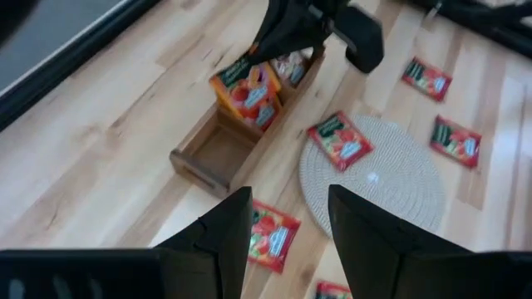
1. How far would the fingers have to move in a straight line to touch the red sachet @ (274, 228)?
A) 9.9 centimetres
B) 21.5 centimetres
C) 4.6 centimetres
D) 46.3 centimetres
B
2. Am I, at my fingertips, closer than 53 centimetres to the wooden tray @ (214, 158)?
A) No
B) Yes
B
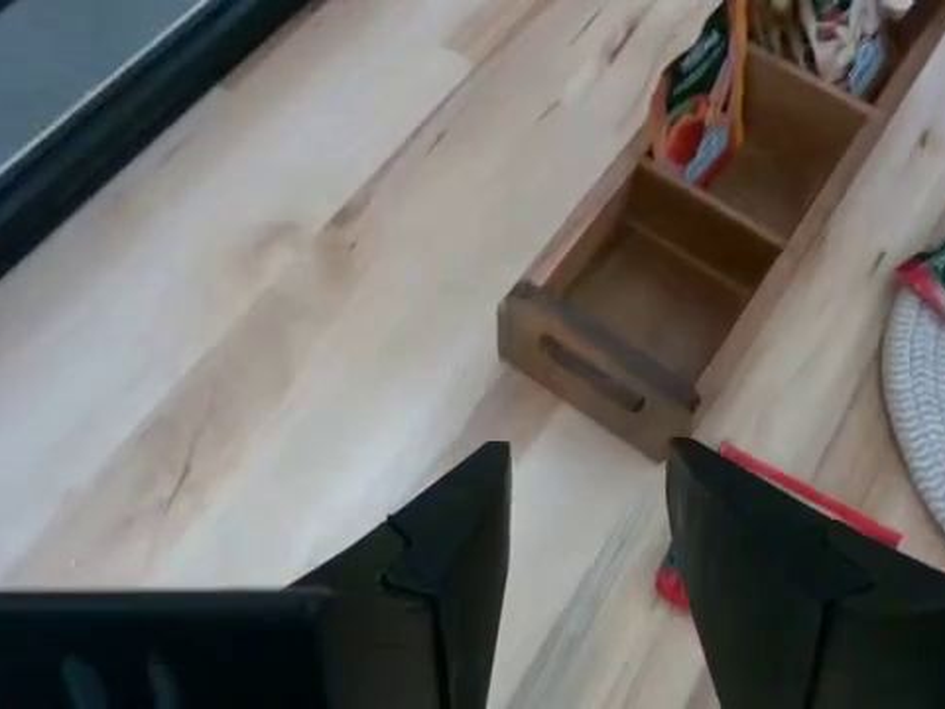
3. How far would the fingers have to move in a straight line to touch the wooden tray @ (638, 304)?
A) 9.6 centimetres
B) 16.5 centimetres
B
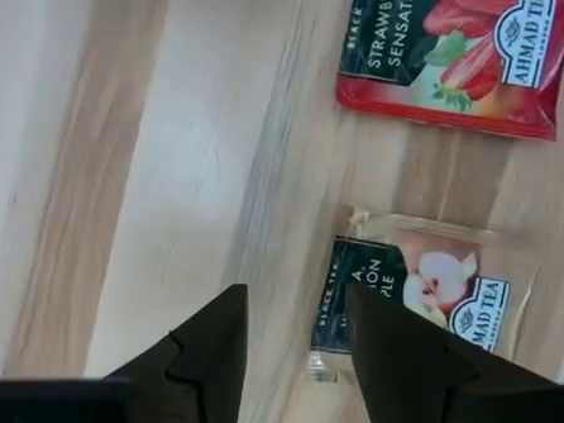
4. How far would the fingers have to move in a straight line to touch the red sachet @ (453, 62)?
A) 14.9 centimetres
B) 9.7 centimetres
B
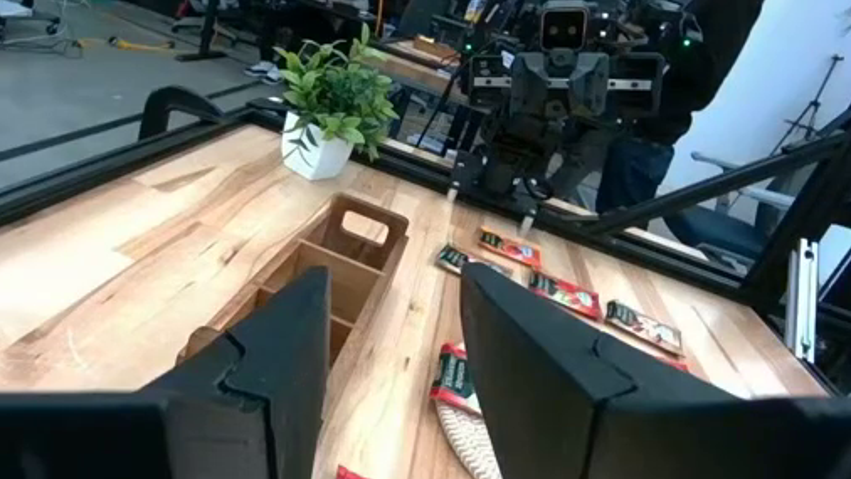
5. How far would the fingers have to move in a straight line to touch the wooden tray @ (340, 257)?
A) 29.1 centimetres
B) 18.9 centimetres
A
